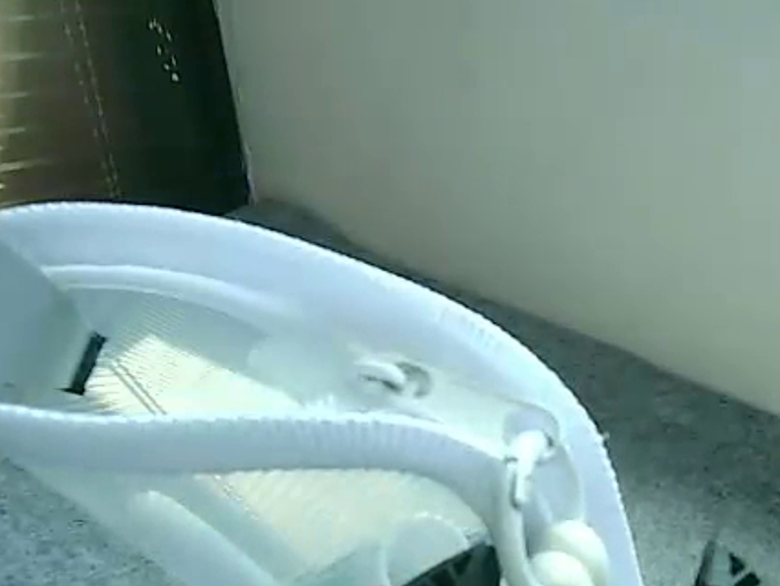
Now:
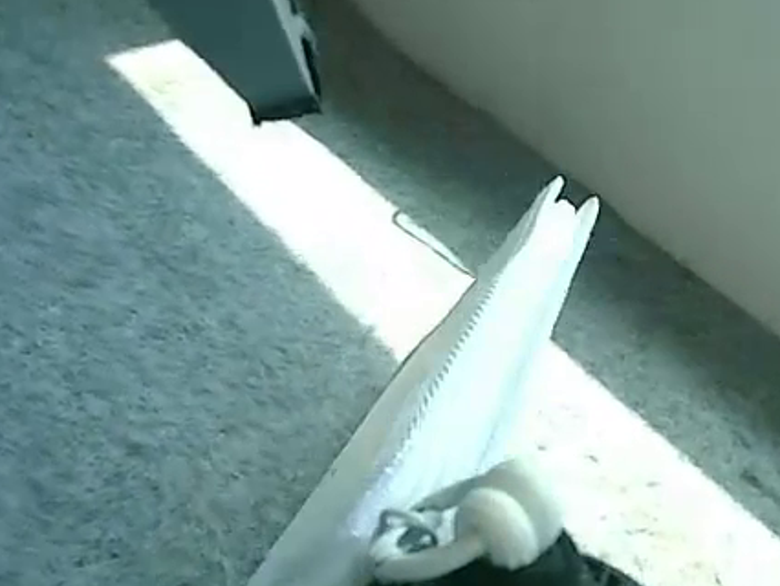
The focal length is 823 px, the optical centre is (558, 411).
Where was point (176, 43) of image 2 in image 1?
[146, 342]
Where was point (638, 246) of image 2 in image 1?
[678, 394]
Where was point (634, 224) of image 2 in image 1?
[667, 367]
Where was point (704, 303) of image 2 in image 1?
[772, 441]
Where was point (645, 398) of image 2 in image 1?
out of view
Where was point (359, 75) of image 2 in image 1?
hidden
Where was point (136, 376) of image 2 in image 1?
out of view
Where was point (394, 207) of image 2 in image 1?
hidden
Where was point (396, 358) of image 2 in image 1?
out of view
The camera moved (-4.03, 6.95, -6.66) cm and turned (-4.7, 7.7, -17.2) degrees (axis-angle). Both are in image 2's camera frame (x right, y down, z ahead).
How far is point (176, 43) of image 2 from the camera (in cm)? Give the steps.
Same point in image 1: (146, 342)
Lens distortion: small
With the camera's turn undone = (146, 342) rotated by (4.7, -7.7, 17.2) degrees = (44, 117)
Shift in x = 44 − 176 = -132 px
Pixels from centre = 44 − 558 = -514 px
Depth = (focal length × move right − pixels from centre × move ahead) / shift = (823 × (-4.03) − (-514) × (-6.66)) / (-132) = (-3316.69 − 3423.24) / (-132) = -6739.93 / (-132) = 51.1 cm
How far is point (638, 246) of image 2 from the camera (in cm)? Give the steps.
Same point in image 1: (678, 394)
Lens distortion: small
With the camera's turn undone = (678, 394) rotated by (4.7, -7.7, 17.2) degrees = (578, 347)
Shift in y = 347 − 246 = 101 px
Pixels from centre = 347 − 411 = -64 px
Depth = (focal length × move down − pixels from centre × move ahead) / shift = (823 × 6.95 − (-64) × (-6.66)) / 101 = (5719.85 − 426.24) / 101 = 5293.61 / 101 = 52.4 cm
